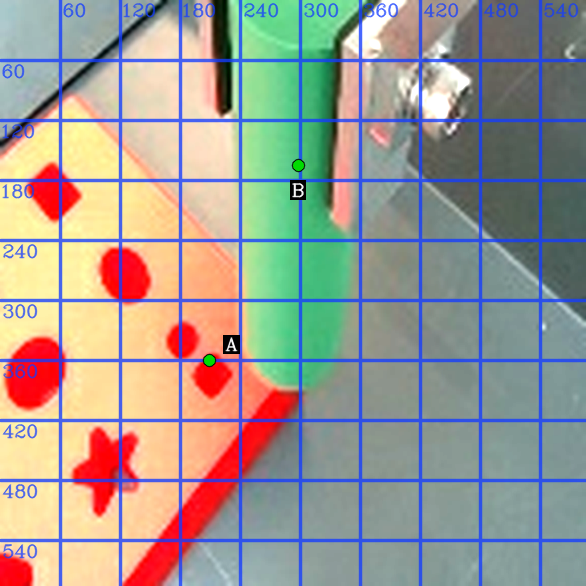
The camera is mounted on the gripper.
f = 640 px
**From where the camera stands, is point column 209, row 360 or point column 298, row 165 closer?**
The nearer one is point column 298, row 165.

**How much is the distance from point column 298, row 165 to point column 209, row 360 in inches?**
Estimated: 9.7 in.

